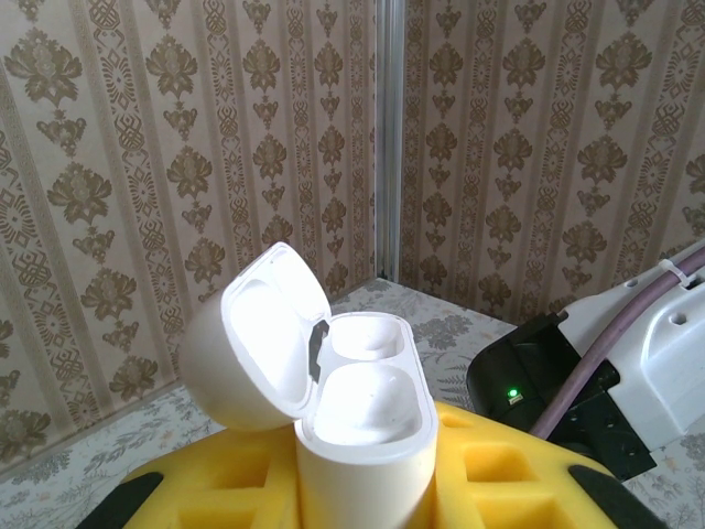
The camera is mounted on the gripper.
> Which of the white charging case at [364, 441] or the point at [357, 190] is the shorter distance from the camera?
white charging case at [364, 441]
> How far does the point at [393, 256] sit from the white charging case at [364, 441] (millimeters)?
924
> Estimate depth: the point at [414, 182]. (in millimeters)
892
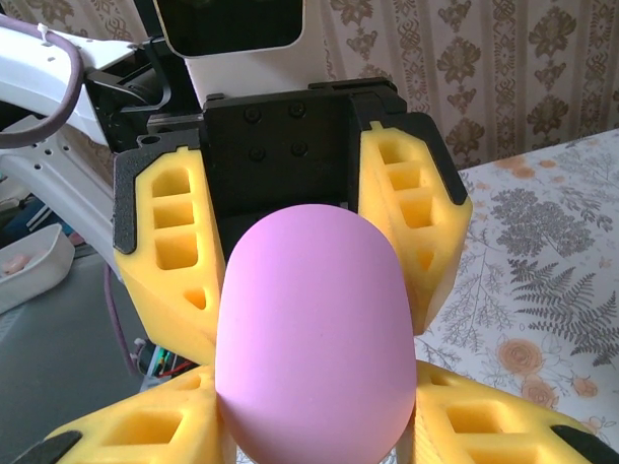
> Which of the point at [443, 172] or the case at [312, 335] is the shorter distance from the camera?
case at [312, 335]
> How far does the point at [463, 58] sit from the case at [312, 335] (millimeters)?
676
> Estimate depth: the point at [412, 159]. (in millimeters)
122
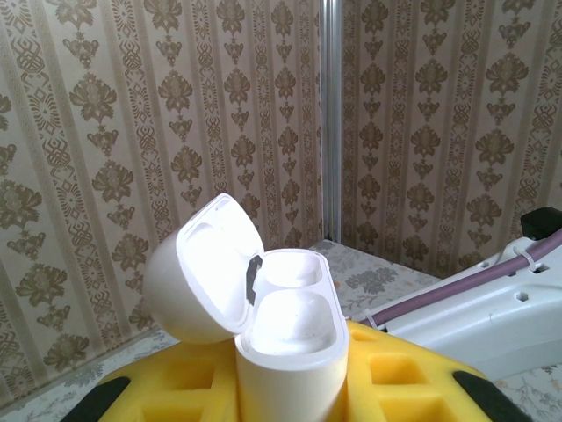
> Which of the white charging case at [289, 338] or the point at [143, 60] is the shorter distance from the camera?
white charging case at [289, 338]
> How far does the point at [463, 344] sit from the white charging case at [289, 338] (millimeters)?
162
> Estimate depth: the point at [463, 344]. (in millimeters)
186
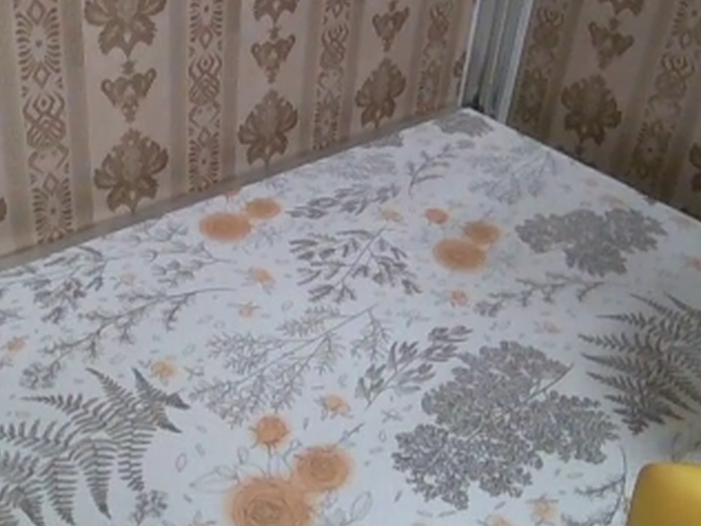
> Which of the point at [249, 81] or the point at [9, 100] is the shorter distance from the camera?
point at [9, 100]
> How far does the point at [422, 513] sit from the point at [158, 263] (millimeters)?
266
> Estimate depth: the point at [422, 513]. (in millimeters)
476
